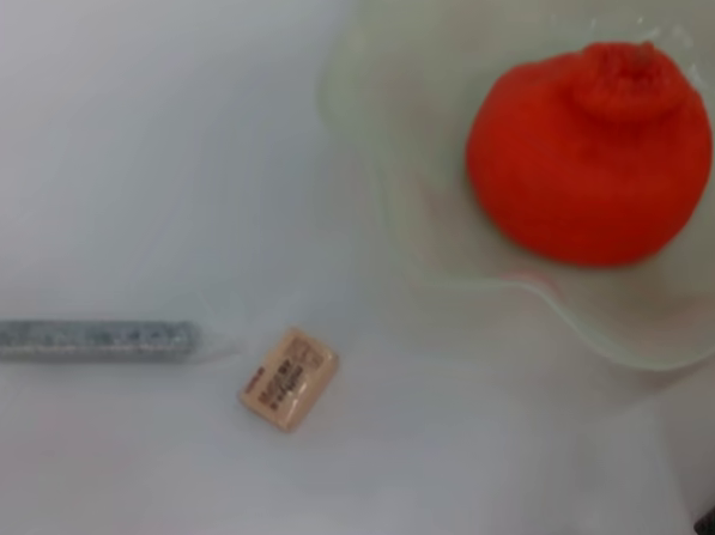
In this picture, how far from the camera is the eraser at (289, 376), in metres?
0.254 metres

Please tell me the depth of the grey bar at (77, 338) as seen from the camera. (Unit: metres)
0.260 metres

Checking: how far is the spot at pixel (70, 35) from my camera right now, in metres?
0.337 metres

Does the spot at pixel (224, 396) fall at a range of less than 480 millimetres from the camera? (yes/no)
yes

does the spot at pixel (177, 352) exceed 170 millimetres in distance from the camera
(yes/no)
yes

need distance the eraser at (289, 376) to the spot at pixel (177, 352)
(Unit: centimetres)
4.2 centimetres

